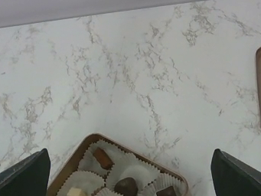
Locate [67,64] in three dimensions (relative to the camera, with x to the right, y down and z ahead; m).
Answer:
(-0.142, -0.076, 0.677)

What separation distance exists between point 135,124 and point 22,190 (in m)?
0.42

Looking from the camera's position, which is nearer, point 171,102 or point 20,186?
point 20,186

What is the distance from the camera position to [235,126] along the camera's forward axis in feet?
1.56

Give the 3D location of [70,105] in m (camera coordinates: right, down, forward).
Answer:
(-0.119, 0.017, 0.600)

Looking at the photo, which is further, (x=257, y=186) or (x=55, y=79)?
(x=55, y=79)

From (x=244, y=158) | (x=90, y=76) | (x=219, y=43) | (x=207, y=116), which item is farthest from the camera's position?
(x=90, y=76)

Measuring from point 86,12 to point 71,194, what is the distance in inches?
19.73

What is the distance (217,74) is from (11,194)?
1.617ft

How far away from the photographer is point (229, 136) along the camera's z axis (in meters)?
0.47

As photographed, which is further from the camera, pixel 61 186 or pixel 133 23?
pixel 133 23

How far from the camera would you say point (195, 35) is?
622 mm

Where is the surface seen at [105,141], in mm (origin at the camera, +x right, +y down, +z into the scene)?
(-41, 70, 482)

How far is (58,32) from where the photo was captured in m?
0.76

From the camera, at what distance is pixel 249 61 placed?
545 mm

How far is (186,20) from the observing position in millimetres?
656

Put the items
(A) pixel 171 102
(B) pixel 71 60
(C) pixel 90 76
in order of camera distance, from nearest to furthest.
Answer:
1. (A) pixel 171 102
2. (C) pixel 90 76
3. (B) pixel 71 60

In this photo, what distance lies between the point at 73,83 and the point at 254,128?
0.37 m

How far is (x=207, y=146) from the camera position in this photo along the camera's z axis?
1.539 feet

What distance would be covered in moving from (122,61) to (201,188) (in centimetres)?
31.8

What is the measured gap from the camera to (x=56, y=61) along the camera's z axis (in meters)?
0.69

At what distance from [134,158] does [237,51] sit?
0.29m

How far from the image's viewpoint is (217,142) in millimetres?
469
